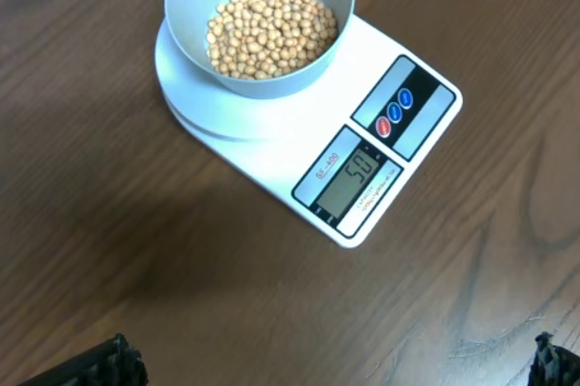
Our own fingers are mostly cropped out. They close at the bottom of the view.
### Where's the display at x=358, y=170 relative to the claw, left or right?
Hmm, right.

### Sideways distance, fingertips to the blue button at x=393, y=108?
Roughly 4.2 cm to the right.

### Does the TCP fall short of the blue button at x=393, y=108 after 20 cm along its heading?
Yes.

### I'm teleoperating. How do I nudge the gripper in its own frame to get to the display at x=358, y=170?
The gripper should go 1.5 cm to the right, 2.7 cm down and 21.9 cm forward.

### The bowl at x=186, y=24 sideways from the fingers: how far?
It comes to 9.9 cm to the left.

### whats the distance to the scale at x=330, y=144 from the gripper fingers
My estimate: 22.7 cm.

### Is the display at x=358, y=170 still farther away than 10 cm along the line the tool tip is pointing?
Yes.

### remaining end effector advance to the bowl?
About 22.9 cm.

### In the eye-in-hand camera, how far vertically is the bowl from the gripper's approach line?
Moving 7.0 cm up aligns it.

